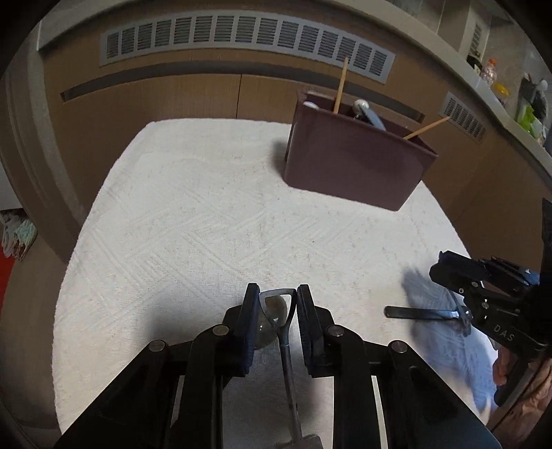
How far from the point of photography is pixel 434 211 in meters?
0.304

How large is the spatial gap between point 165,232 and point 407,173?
282 millimetres

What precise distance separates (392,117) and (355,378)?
525 millimetres

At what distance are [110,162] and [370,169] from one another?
55.9cm

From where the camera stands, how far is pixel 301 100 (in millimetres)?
191

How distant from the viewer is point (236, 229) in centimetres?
20.1

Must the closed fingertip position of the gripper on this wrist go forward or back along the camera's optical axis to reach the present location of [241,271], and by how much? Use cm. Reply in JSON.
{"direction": "forward", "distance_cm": 4.4}

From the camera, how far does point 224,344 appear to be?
7.0 centimetres

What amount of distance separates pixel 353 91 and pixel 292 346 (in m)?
0.461

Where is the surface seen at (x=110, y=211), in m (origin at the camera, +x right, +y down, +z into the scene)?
(-0.184, -0.025, 0.181)

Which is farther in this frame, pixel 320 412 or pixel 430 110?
pixel 430 110

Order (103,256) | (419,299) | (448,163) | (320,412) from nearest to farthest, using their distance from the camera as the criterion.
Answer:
(320,412) < (103,256) < (419,299) < (448,163)

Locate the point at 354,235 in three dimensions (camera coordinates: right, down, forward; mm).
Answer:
(87, 1, 227)

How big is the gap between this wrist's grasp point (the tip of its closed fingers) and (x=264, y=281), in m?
0.043

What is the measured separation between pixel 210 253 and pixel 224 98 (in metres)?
0.323

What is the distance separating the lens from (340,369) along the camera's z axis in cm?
5.5

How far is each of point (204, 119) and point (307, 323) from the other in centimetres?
40.2

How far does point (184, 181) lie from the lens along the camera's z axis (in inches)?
9.03

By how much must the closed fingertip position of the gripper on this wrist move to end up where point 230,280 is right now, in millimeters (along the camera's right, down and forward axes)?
(-37, 3, 37)

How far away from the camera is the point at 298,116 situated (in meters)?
0.196

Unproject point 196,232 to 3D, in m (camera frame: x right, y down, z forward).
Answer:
(-0.075, -0.001, 0.189)

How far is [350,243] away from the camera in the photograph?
217 millimetres

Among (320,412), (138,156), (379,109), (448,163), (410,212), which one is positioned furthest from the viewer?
(448,163)

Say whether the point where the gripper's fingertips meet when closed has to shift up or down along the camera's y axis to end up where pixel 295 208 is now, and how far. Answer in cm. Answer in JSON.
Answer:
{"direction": "up", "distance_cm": 6.3}

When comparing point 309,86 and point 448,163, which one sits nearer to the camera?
point 309,86

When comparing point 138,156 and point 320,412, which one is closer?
point 320,412

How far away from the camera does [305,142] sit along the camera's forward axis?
208mm
